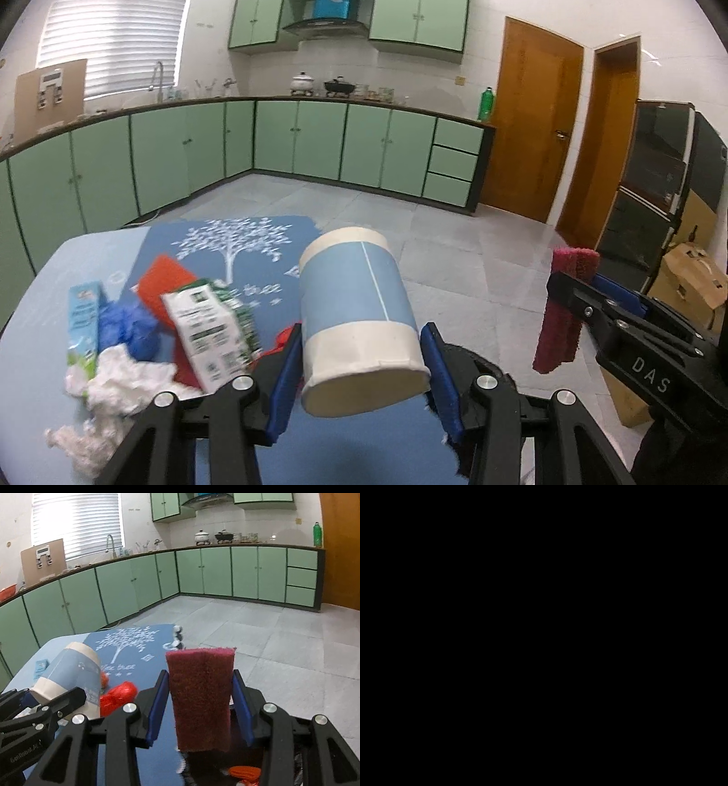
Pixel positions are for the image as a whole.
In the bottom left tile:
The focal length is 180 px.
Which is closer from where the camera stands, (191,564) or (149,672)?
(149,672)

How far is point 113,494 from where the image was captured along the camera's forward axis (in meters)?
1.885

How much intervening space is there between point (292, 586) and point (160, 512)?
7.851 ft

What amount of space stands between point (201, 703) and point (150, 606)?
8.029 ft

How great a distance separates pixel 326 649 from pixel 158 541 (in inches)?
116.60

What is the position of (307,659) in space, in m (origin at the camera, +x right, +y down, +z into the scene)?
(0.897, 0.152, 1.013)

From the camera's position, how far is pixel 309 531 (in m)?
1.547

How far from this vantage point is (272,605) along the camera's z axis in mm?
1954

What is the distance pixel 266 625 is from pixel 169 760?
1593mm

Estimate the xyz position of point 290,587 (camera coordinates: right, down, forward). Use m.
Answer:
(1.285, -0.604, 1.709)

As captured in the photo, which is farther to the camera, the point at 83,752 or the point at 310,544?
the point at 310,544

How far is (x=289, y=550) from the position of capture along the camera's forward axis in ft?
4.970

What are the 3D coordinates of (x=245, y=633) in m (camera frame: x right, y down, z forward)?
(0.571, -0.049, 1.467)

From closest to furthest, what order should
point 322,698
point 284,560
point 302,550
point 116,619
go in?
point 322,698, point 302,550, point 284,560, point 116,619

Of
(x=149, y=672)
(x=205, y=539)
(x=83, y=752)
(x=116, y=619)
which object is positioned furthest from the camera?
(x=205, y=539)

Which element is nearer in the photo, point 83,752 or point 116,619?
point 83,752

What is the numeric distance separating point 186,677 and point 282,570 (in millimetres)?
2121

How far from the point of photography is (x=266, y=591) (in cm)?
193.3

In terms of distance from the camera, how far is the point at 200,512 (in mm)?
2424

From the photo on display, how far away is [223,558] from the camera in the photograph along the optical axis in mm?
2102

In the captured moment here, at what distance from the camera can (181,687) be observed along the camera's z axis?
0.115 m

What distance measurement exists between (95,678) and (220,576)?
7.757 feet

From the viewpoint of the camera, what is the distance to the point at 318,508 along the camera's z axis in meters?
1.279
